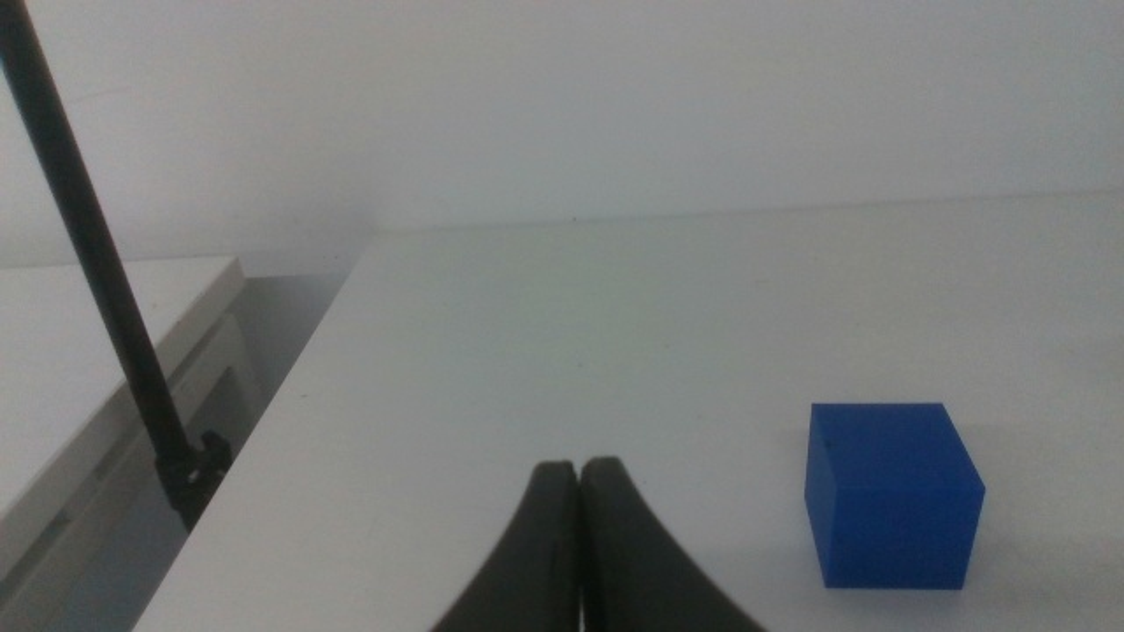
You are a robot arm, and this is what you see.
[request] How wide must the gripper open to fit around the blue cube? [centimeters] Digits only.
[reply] 6.7
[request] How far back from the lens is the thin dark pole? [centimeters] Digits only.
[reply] 41.1
